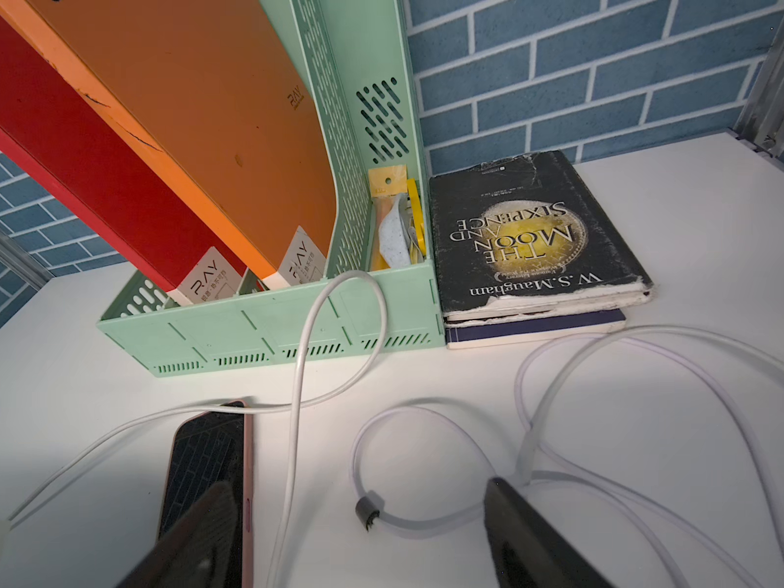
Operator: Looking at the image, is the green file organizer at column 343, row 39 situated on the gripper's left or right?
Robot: left
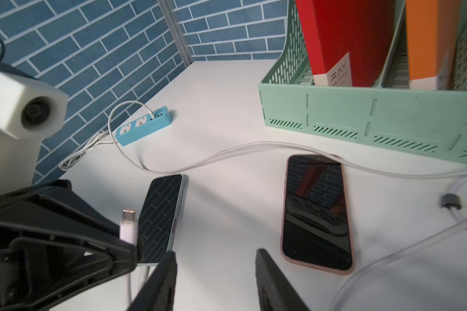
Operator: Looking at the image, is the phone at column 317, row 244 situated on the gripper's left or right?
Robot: right
